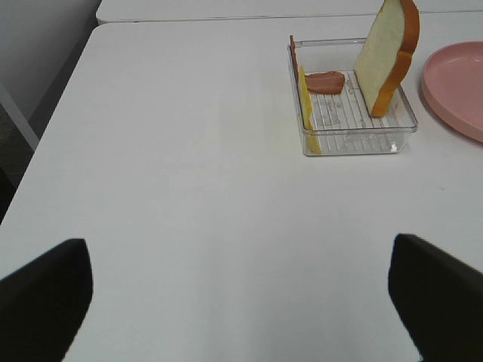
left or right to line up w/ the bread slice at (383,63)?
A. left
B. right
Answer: B
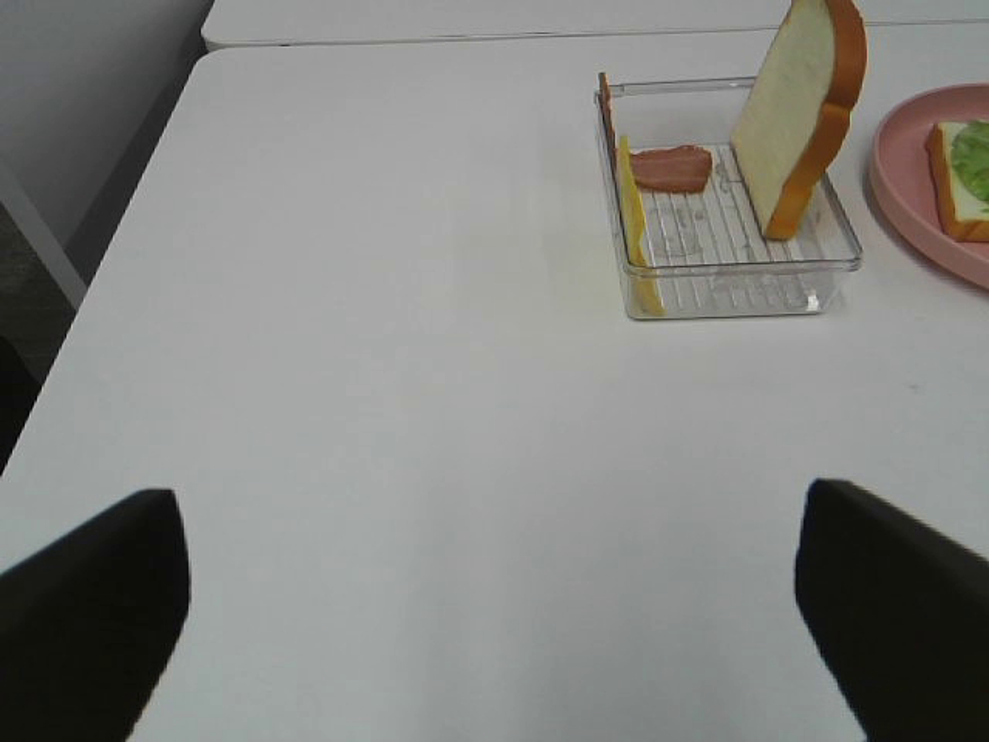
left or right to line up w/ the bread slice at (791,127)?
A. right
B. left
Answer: A
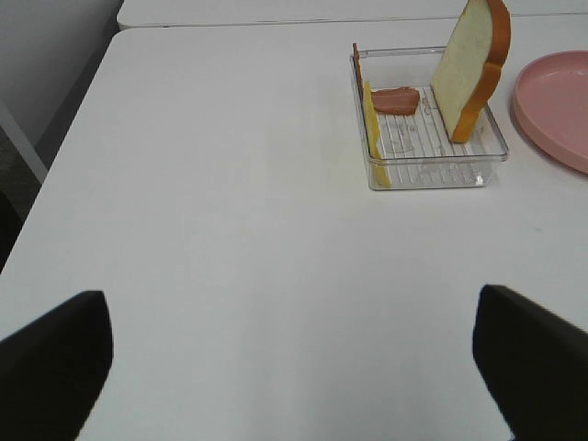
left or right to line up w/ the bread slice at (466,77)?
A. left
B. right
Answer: B
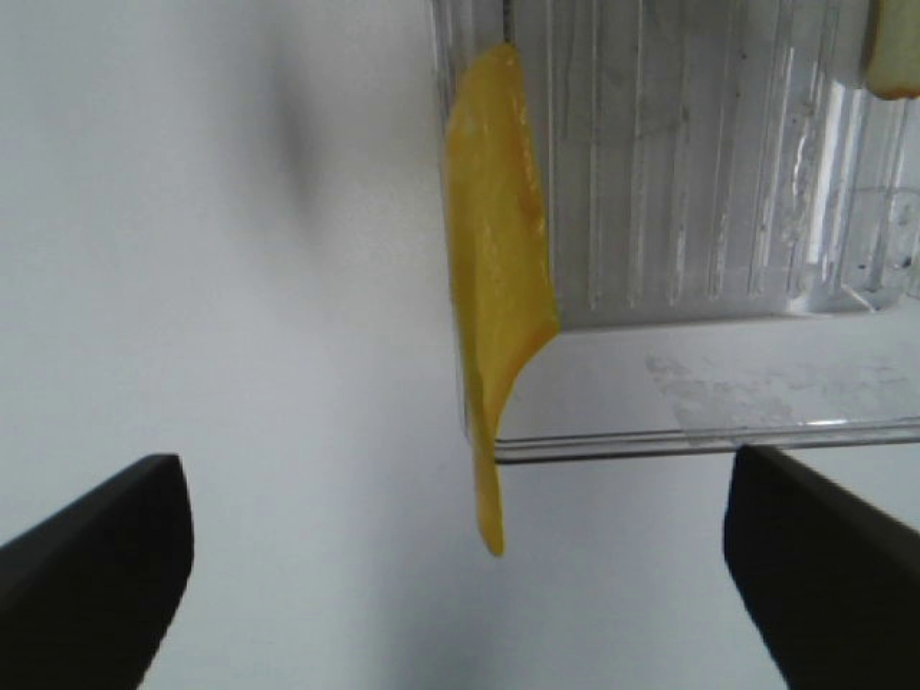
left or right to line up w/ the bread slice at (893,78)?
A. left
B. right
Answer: B
